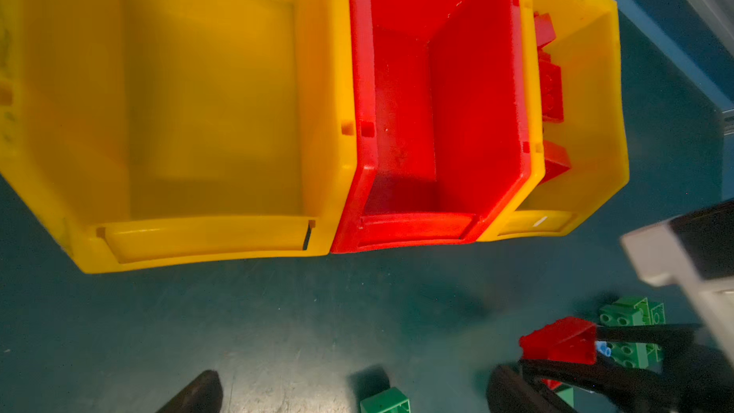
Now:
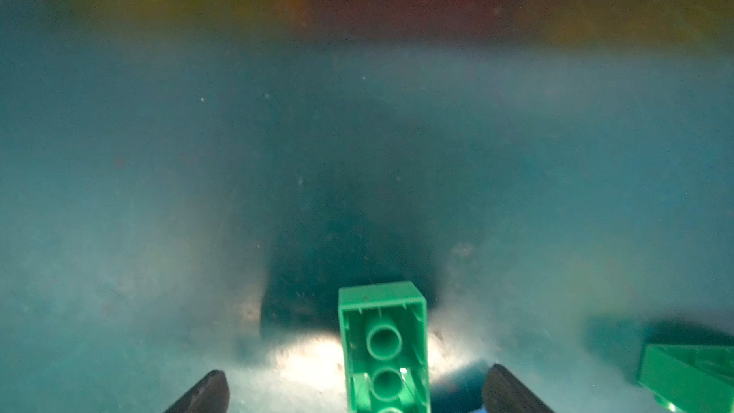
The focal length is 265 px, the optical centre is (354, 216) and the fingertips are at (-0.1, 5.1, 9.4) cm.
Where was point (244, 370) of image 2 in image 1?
out of view
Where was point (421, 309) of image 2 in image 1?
[407, 404]
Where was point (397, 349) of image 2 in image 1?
out of view
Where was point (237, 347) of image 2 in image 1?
out of view
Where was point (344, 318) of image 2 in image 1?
out of view
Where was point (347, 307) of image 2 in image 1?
out of view
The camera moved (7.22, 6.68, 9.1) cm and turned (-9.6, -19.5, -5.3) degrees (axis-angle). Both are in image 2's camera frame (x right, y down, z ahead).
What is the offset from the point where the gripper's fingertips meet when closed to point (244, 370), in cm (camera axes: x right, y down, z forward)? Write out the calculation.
Match in image 1: out of view, so can't triangulate
Depth by eye ≈ 12.1 cm
Right of the camera ≈ -5.0 cm
Down from the camera ≈ 6.5 cm
From the fingertips = (right, down, depth) − fingertips = (-5.0, 6.5, 12.1) − (-0.1, 5.1, 9.4) = (-4.9, 1.4, 2.7) cm
Would the fingertips close on that exact spot? no
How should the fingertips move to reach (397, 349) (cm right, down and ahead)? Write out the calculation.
Match in image 1: out of view, so can't triangulate
Depth by eye ≈ 10.0 cm
Right of the camera ≈ 1.7 cm
Down from the camera ≈ 4.7 cm
From the fingertips = (right, down, depth) − fingertips = (1.7, 4.7, 10.0) − (-0.1, 5.1, 9.4) = (1.8, -0.4, 0.6) cm
Would the fingertips close on that exact spot? maybe
